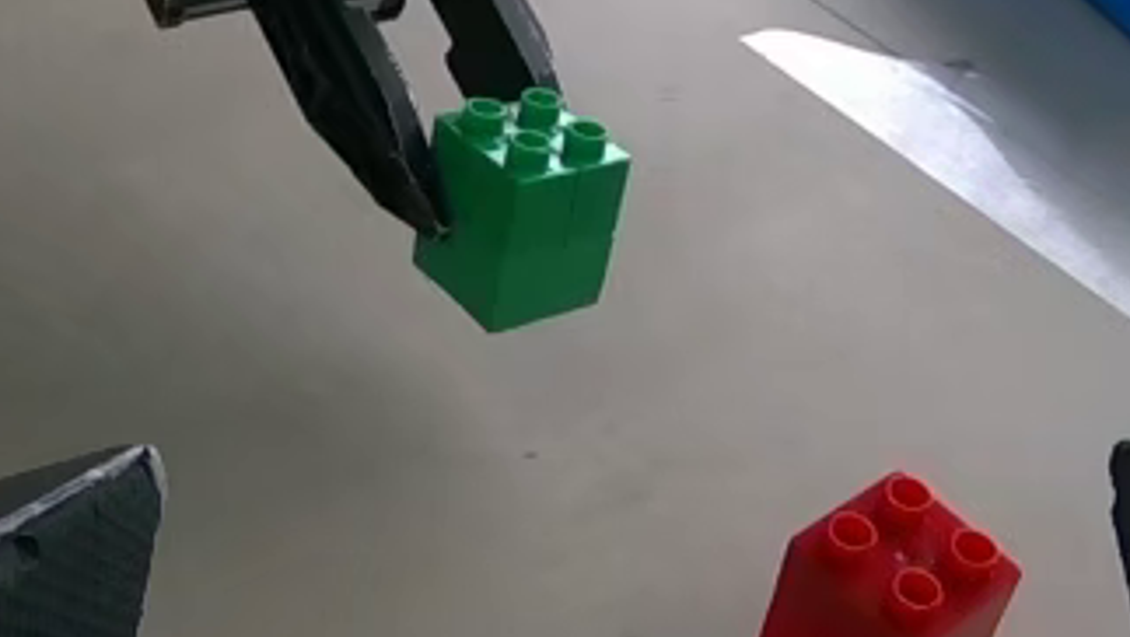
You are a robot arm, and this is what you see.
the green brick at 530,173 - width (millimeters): 35
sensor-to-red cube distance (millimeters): 230
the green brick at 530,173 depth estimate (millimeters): 272
